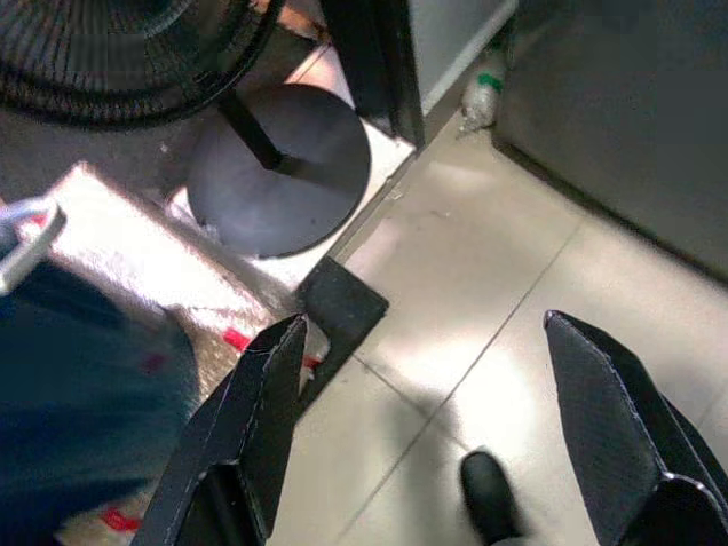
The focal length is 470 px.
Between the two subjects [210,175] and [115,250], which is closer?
[115,250]

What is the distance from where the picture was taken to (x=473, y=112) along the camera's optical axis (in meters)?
0.824

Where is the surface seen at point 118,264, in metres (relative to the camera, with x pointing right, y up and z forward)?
(-0.310, 0.010, 0.596)

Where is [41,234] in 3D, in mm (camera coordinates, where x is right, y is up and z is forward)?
(-198, 24, 290)

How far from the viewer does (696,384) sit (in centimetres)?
65.7

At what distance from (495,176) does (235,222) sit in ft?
1.508

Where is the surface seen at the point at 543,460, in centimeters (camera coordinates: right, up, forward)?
(25.6, -26.9, 66.9)

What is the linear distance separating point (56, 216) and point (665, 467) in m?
0.345

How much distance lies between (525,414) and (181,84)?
624mm

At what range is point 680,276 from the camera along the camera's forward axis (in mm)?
709

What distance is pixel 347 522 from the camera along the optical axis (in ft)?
2.305

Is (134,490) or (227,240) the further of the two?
(227,240)

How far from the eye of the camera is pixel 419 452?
709 mm

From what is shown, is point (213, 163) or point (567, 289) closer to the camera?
point (567, 289)

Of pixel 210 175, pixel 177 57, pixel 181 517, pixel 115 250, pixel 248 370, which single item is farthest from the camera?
pixel 210 175

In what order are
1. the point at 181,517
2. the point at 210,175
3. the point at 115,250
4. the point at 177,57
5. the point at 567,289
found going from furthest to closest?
1. the point at 210,175
2. the point at 567,289
3. the point at 115,250
4. the point at 177,57
5. the point at 181,517

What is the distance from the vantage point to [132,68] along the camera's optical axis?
45.5 cm

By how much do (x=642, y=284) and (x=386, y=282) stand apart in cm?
39.8

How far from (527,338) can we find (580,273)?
0.449 feet

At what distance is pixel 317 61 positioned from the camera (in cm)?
90.4

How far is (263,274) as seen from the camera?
2.557 feet

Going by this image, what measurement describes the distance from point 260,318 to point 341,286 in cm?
25.8

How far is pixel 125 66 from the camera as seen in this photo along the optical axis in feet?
1.480
